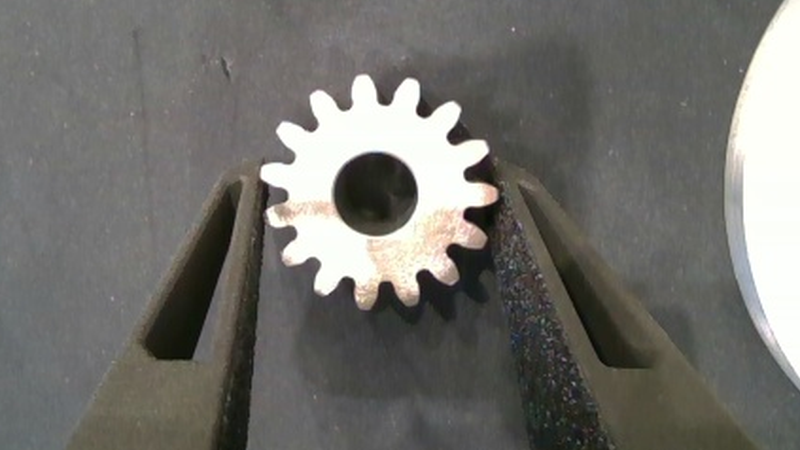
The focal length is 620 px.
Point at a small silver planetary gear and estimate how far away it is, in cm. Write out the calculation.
Pixel: (401, 229)
Opposite edges: (364, 75), (392, 283)
Size in the image = sqrt((392 - 364)**2 + (283 - 75)**2) = 210 px
Physical size ~ 3.8 cm
Distance = focal length * physical size / size in the image = 620 * 3.8 / 210 = 11.2 cm
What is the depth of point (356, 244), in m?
0.112
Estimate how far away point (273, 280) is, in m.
0.138
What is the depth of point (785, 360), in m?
0.121
